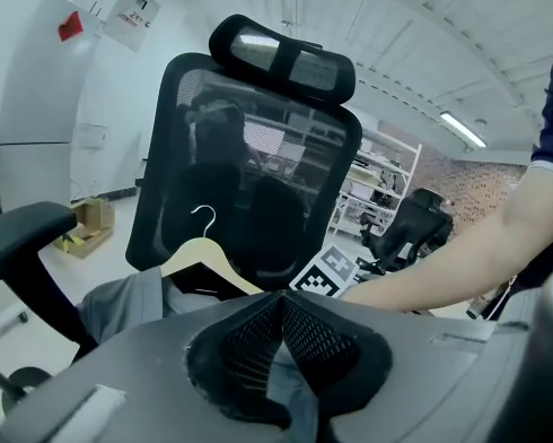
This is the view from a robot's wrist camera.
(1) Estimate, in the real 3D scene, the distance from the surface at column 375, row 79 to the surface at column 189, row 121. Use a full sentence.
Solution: The Euclidean distance from the surface at column 375, row 79 to the surface at column 189, row 121 measures 3.26 meters.
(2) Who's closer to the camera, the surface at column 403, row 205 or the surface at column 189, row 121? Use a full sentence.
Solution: Of the surface at column 189, row 121 and the surface at column 403, row 205, the one nearer the lens is the surface at column 189, row 121.
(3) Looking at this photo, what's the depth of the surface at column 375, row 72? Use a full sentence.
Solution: The surface at column 375, row 72 appears at a camera distance of 1.94 meters.
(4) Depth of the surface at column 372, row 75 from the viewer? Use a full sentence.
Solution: Measured from the camera, the surface at column 372, row 75 is 1.97 meters away.
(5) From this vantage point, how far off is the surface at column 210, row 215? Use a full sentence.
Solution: By my estimate, the surface at column 210, row 215 is 0.34 meters from the camera.
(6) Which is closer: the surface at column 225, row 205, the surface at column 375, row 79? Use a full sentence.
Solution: Comparing the surface at column 225, row 205 with the surface at column 375, row 79, the nearer to the camera is the surface at column 225, row 205.
